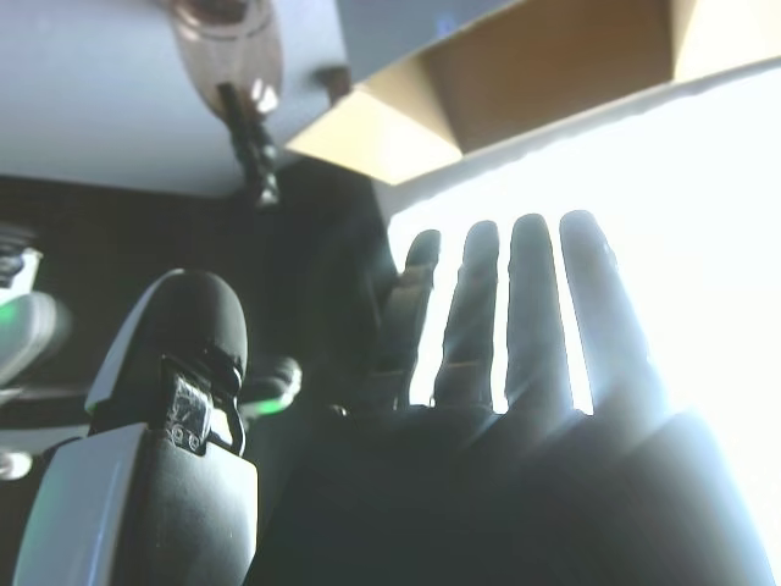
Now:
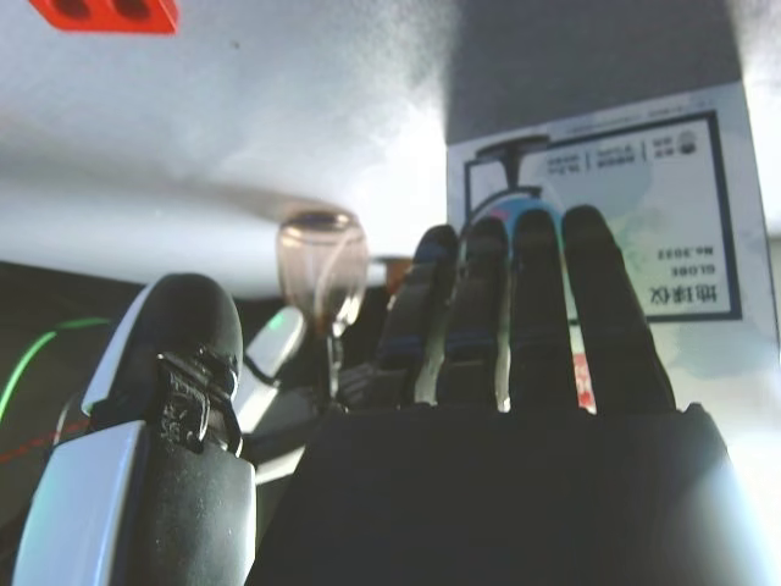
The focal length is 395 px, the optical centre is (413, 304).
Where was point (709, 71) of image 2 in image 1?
out of view
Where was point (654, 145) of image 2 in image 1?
out of view
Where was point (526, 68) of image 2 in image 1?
out of view
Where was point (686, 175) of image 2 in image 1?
out of view
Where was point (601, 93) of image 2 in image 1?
out of view
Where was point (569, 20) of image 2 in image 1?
out of view
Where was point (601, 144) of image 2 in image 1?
out of view
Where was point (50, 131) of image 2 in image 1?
out of view
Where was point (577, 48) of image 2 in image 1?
out of view
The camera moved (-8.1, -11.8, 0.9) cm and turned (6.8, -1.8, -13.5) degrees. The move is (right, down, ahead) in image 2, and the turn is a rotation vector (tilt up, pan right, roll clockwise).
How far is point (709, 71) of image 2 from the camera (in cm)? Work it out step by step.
In image 1: out of view, so can't triangulate
Depth ~ 14.3 cm
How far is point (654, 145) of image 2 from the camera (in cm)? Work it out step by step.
In image 1: out of view, so can't triangulate
Depth ~ 15.6 cm
